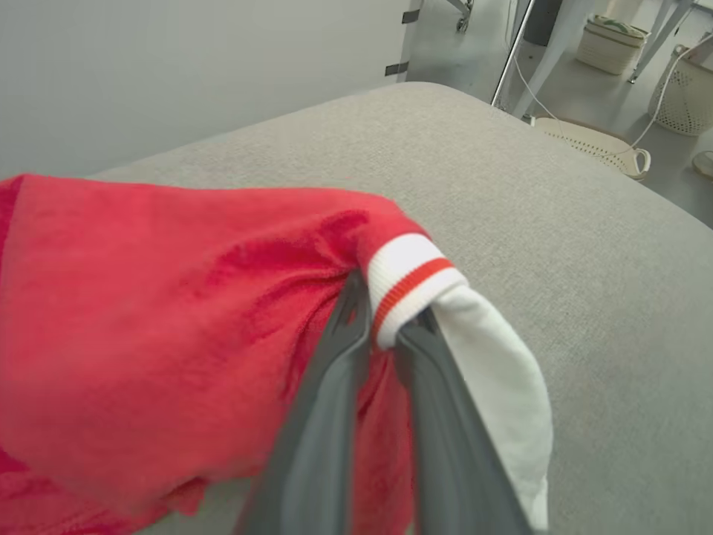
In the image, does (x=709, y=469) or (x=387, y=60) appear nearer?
(x=709, y=469)

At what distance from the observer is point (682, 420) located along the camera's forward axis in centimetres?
23.2

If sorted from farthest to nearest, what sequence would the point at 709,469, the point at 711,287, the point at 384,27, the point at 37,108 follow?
the point at 384,27 > the point at 37,108 > the point at 711,287 > the point at 709,469

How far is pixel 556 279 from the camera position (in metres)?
0.293

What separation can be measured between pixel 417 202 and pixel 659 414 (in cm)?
23.6

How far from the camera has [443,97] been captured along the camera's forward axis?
0.535 metres

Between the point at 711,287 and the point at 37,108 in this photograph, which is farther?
the point at 37,108

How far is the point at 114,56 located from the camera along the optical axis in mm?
422

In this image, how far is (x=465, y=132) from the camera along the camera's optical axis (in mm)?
454

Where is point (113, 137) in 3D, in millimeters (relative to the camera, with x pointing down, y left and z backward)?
(-175, 329, -486)

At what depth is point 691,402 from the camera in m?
0.241

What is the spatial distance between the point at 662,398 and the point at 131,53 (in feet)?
2.061

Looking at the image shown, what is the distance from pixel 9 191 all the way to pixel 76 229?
56mm

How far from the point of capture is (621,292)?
0.977 ft

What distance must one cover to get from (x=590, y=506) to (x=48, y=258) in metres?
0.298

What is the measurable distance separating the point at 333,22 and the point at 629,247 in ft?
1.685

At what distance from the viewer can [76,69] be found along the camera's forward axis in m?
0.411

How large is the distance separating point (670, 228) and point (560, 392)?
28.4 cm

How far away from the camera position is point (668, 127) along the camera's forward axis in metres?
1.404

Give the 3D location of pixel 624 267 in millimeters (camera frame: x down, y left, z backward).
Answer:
(0, -247, -322)

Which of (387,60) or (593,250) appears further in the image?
(387,60)

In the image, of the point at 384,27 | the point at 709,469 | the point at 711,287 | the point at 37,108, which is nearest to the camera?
the point at 709,469

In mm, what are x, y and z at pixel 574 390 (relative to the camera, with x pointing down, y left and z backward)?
(79, -141, -230)
